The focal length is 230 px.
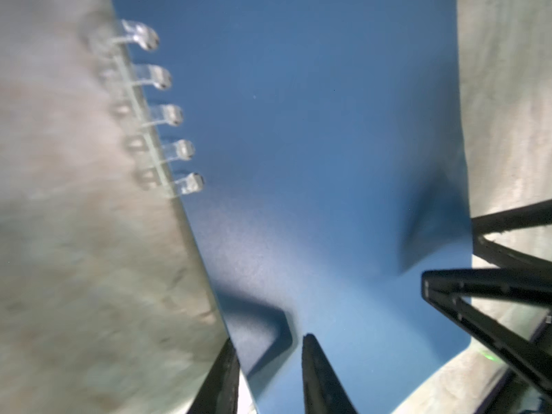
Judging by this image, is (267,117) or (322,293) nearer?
(267,117)

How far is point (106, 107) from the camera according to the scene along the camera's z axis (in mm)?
67

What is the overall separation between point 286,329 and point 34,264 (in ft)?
0.289

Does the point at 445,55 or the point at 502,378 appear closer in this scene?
the point at 445,55

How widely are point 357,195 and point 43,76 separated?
0.366 ft

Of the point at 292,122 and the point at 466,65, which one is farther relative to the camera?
the point at 466,65

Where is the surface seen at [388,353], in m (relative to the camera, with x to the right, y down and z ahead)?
(0.064, 0.078, 0.132)

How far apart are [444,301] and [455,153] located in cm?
7.8

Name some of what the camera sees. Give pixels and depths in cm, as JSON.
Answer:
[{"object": "cover", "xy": [320, 144], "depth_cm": 9.4}]

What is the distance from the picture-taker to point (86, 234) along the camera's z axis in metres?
0.069

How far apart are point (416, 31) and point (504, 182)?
0.132 m

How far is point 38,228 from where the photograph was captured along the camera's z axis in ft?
0.209

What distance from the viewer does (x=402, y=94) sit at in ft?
0.360

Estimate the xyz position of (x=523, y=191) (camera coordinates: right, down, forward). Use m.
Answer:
(0.195, -0.011, 0.187)

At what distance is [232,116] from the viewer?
0.256ft

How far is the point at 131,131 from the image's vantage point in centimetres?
6.9

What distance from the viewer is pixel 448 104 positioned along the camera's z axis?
0.129 metres

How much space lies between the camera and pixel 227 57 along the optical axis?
74 millimetres
